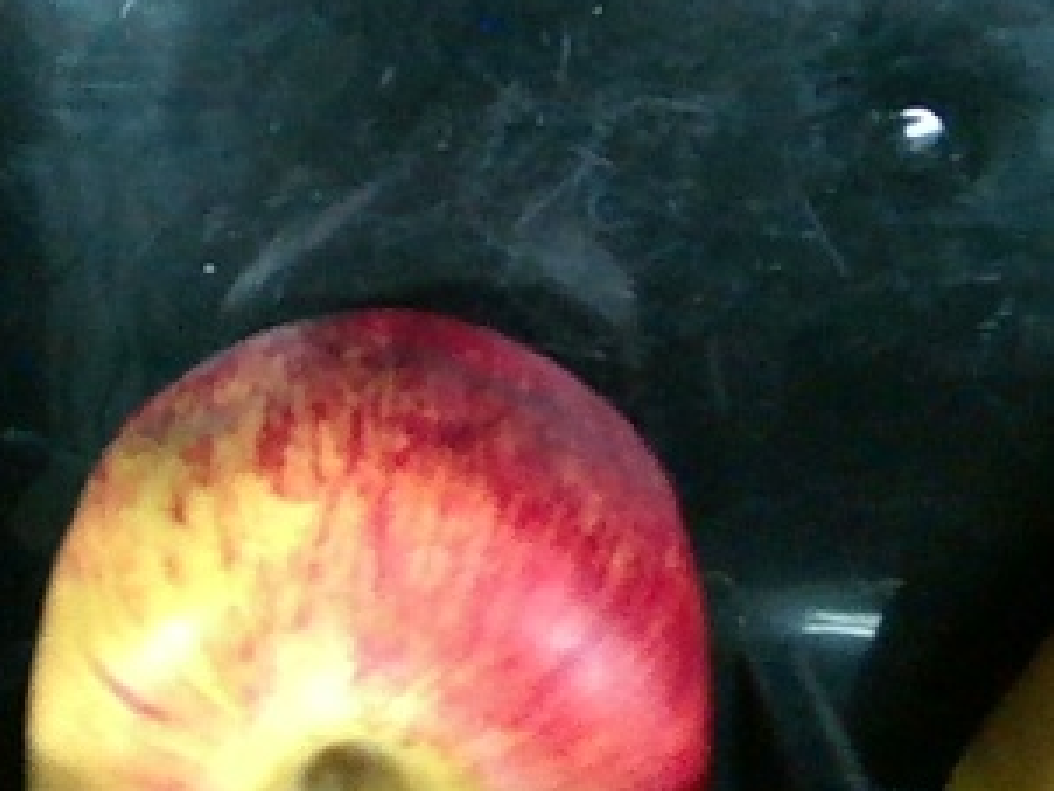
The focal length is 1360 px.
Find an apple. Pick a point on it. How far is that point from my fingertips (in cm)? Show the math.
Where the fingertips would meet: pixel (405, 741), depth ≈ 16.4 cm
Apple: pixel (376, 712), depth ≈ 11.2 cm
Forward = object depth - fingertip depth = 11.2 - 16.4 = -5.2 cm
Right of the fingertips ≈ 0.1 cm
Down from the fingertips ≈ -2.2 cm
Straight-line distance = sqrt(forward^2 + right^2 + down^2) = sqrt((-5.2)^2 + 0.1^2 + (-2.2)^2) = 5.6 cm
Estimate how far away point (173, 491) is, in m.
0.121
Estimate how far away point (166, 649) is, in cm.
11.3
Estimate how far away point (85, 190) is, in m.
0.168
